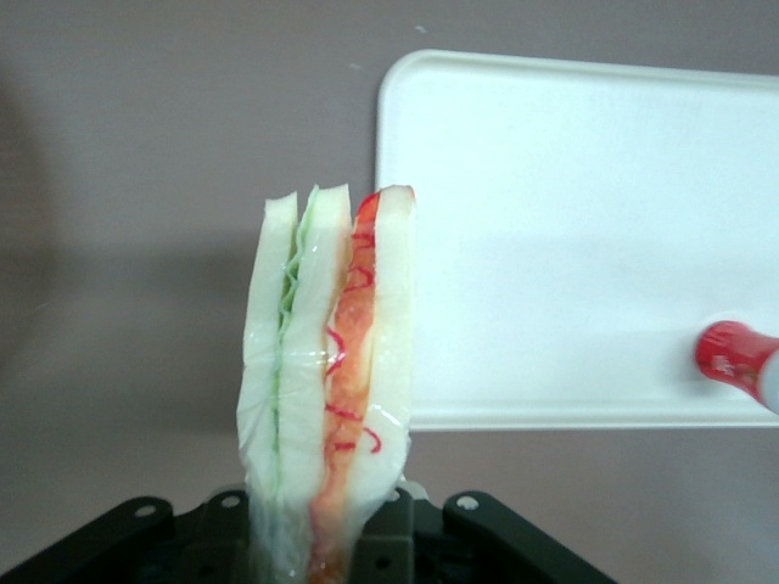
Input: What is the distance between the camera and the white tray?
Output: Roughly 34.6 cm
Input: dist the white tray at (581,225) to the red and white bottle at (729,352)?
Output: Roughly 14.7 cm
